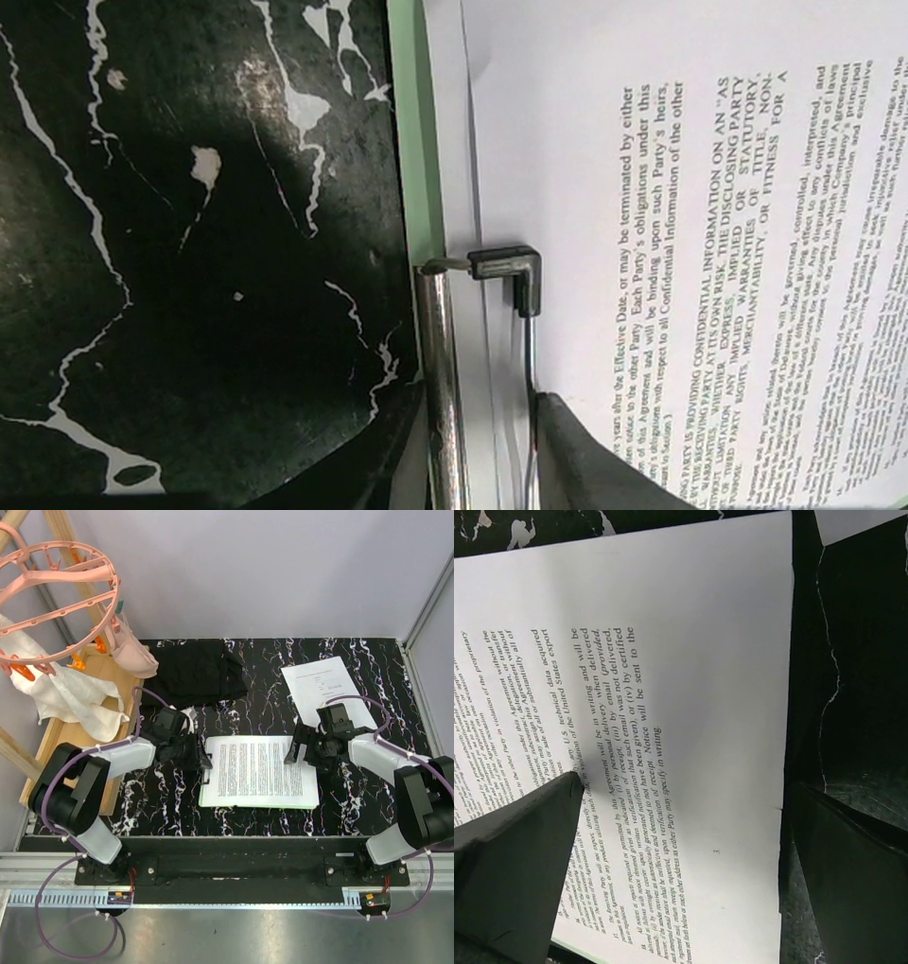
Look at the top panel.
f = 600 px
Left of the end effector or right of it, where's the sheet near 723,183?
Right.
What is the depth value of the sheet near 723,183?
The camera is 15.5cm from the sheet near 723,183.
